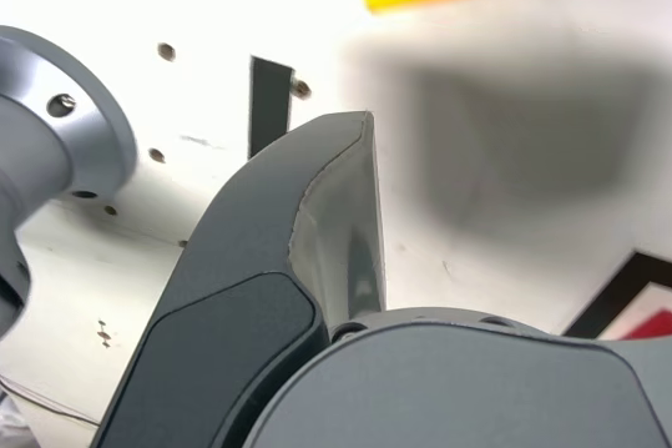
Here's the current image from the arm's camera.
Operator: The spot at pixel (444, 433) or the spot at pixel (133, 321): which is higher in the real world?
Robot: spot at pixel (444, 433)
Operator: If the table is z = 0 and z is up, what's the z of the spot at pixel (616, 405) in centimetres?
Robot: 14.8
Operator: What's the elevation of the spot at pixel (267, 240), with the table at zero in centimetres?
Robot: 12.7
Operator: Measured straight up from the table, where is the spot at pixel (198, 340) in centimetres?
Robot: 14.6
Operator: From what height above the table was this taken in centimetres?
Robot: 17.8
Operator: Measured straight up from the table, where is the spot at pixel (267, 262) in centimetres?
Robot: 13.2
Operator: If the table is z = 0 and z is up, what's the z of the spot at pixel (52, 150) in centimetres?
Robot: 2.9
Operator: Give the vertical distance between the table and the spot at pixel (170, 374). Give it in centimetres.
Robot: 15.2
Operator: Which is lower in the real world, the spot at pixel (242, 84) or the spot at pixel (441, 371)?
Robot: spot at pixel (242, 84)
